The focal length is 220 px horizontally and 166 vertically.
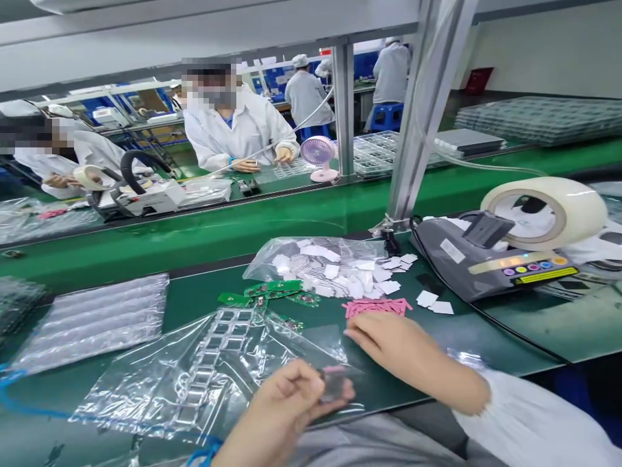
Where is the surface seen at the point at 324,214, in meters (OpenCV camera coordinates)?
(0.058, -0.110, 0.948)

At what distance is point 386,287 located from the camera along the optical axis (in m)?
0.420

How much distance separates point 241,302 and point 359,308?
23.0cm

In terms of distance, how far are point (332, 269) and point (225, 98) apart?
100.5 centimetres

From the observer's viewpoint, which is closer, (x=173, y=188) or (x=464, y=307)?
(x=464, y=307)

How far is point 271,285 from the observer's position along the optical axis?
0.451 metres

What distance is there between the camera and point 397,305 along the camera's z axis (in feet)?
1.283

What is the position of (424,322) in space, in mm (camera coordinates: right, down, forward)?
(192, 201, 374)

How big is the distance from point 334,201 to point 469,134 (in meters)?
0.671

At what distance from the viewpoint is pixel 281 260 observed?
49.8 cm

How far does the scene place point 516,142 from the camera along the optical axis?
0.913 metres

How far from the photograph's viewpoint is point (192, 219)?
2.752 ft

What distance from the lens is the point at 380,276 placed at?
436mm

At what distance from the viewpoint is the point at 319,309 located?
41.0cm

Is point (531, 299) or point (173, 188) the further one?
point (173, 188)

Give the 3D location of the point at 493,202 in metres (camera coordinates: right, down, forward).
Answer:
(0.269, -0.062, 0.320)

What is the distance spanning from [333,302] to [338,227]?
0.637 m

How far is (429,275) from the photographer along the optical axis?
0.440 metres

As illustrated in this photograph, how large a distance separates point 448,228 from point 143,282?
2.113ft

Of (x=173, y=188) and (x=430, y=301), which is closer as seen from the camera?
(x=430, y=301)

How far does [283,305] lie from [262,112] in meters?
1.057
